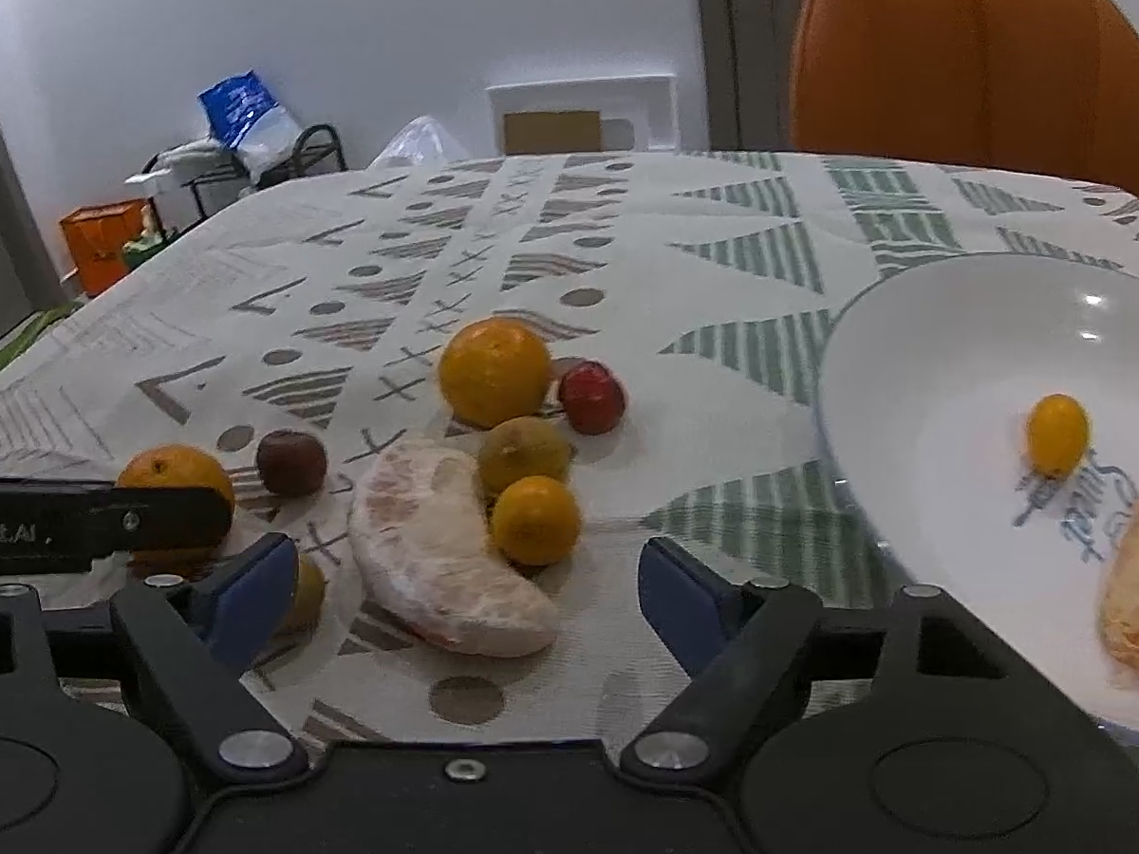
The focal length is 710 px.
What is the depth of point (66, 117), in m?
2.213
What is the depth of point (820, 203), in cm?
35.8
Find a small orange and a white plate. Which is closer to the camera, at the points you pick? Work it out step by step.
Small orange: pixel (494, 363), depth ≈ 24.2 cm
White plate: pixel (938, 360), depth ≈ 20.8 cm
Depths: 20.8 < 24.2
Closer: white plate
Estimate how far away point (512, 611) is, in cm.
17.2
